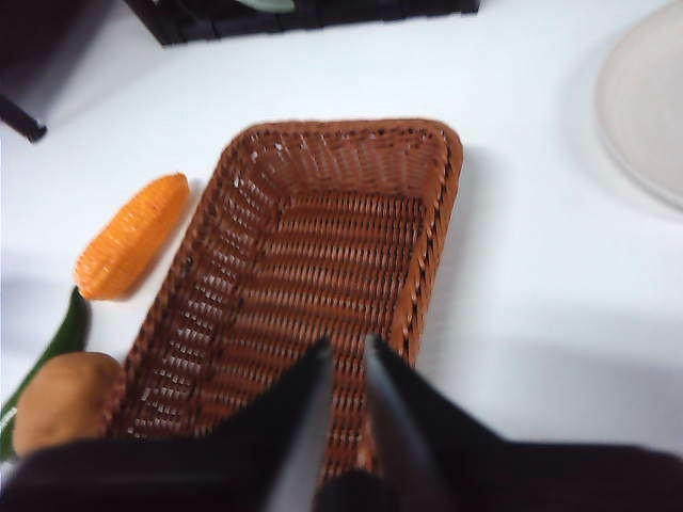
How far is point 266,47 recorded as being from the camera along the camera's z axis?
52.7cm

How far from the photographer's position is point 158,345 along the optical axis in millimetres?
315

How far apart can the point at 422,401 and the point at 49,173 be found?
0.602 meters

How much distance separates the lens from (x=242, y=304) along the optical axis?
1.207 feet

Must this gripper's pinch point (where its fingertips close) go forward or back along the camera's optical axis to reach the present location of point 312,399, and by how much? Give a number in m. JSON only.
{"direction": "back", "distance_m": 0.028}

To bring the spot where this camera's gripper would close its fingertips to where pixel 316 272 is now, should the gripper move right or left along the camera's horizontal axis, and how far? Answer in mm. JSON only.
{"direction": "left", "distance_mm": 26}

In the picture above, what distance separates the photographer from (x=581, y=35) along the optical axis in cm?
39.2

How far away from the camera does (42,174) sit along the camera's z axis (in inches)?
22.15

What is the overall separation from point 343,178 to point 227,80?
0.233 meters

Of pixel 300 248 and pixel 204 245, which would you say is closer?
pixel 204 245

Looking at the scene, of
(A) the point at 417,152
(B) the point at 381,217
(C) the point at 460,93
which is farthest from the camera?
(C) the point at 460,93

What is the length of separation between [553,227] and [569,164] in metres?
0.052

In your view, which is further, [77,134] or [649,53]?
[77,134]

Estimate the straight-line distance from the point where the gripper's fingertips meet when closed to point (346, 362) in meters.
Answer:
0.202

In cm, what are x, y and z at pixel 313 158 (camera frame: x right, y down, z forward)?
(-2.8, -7.4, 37.1)

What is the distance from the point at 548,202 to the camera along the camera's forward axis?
0.336 metres

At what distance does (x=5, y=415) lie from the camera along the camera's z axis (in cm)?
38.0

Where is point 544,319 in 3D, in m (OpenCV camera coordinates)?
(0.122, 0.041, 0.302)

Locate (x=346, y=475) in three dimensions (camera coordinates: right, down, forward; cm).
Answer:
(-0.1, 4.9, 10.6)

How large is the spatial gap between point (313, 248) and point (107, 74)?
17.09 inches

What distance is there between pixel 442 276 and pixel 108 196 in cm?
36.2

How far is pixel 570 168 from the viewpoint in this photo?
34.2cm

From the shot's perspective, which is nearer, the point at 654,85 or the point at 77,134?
the point at 654,85

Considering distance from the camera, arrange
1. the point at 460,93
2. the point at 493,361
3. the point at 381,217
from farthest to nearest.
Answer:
the point at 460,93
the point at 381,217
the point at 493,361

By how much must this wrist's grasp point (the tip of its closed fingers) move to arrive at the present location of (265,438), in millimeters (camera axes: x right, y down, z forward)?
(-15, 0, -46)

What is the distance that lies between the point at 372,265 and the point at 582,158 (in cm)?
16.6

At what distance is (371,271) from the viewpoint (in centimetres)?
34.5
